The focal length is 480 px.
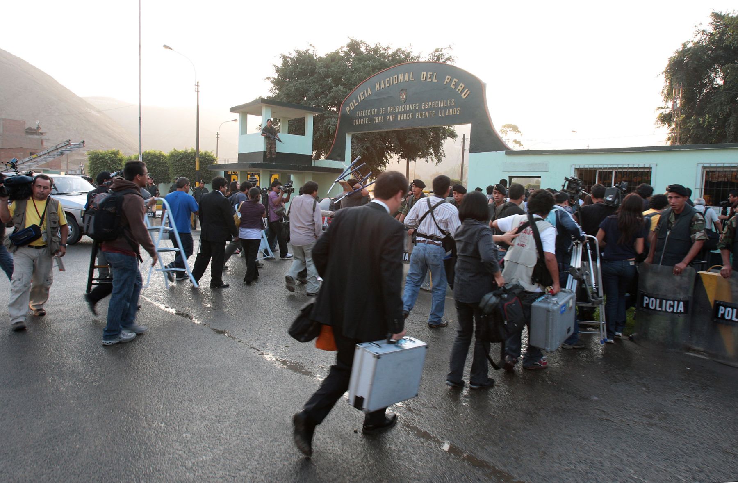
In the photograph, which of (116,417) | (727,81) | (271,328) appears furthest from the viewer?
(727,81)

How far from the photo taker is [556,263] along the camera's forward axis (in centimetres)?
443

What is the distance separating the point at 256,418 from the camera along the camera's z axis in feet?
11.6

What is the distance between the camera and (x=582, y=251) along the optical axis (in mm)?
5867

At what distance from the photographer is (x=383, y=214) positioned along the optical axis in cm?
298

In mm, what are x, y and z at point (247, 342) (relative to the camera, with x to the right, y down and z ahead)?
(-1350, 1123, 5258)

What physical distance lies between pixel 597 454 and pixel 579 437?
9.1 inches

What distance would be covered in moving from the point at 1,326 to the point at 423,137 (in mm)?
31169

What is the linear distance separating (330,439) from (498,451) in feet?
3.74

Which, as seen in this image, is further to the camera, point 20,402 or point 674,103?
point 674,103

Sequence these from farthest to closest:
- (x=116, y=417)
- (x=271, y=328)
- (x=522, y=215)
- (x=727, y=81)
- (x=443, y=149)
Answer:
(x=443, y=149), (x=727, y=81), (x=271, y=328), (x=522, y=215), (x=116, y=417)

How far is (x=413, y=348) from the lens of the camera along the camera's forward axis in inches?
120

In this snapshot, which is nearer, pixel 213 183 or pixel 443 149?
pixel 213 183

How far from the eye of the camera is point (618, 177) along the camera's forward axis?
1511cm

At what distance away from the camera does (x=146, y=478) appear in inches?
109

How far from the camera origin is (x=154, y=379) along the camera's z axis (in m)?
4.21

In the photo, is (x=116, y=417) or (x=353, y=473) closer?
(x=353, y=473)

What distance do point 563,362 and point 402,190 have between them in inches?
118

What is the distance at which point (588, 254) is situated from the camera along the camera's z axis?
17.6ft

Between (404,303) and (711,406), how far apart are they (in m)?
3.18

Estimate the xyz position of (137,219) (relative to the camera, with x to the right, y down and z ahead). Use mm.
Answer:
(-2384, -226, 4895)

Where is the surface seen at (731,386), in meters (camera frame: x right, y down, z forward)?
(3.43, 1.37, 4.49)

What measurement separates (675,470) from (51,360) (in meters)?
5.27
